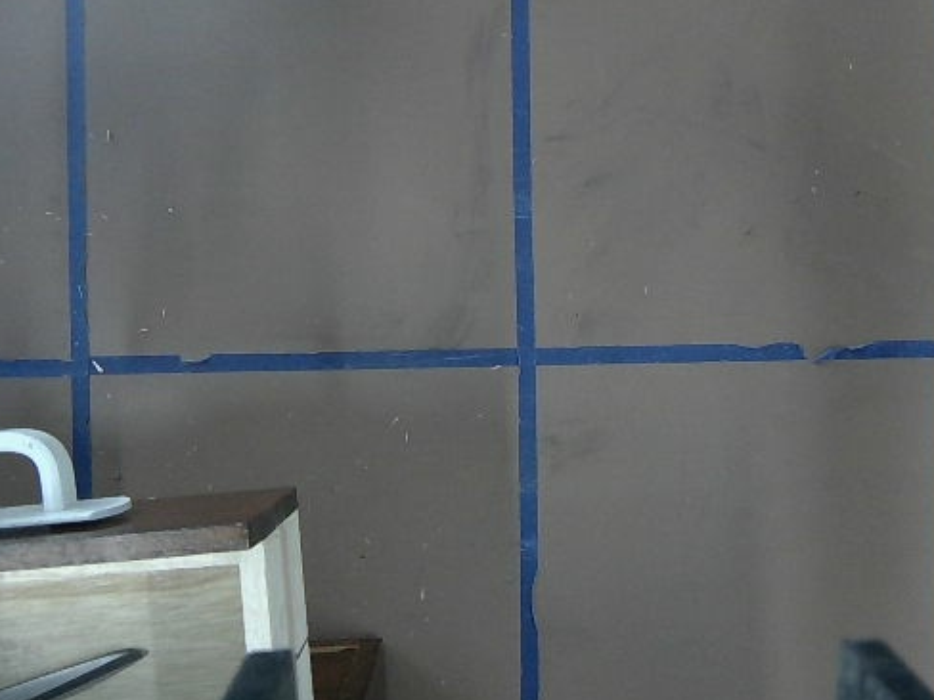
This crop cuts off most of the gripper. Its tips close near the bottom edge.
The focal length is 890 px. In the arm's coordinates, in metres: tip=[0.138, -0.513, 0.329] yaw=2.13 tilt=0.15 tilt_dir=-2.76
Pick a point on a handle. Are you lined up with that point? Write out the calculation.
Handle: at (41, 448)
Going straight down, the gripper lands at: (506, 480)
Error right in the picture ~ -0.198 m
Error up in the picture ~ 0.030 m
Picture right, in the arm's axes = (cos(yaw), sin(yaw)) = (cos(2.13), sin(2.13)) = (-0.531, 0.848)
Picture up, in the arm's axes = (-sin(yaw), cos(yaw)) = (-0.848, -0.531)
Move = error right * picture right + error up * picture up = -0.198 * (-0.531, 0.848) + 0.030 * (-0.848, -0.531) = (0.080, -0.184) m
New position = tip + move = (0.138, -0.513) + (0.080, -0.184) = (0.218, -0.697) m
Length of the move = sqrt(0.080**2 + (-0.184)**2) = 0.201 m
Lined up (within 0.02 m)? 0.201 >= 0.02, so no
